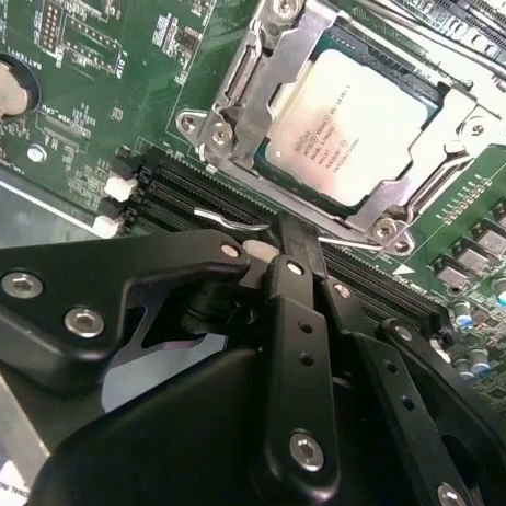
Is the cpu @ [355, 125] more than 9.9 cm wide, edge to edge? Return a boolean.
False
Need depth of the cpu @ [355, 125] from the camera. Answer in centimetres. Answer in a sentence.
The range from the camera to the cpu @ [355, 125] is 14.0 cm.
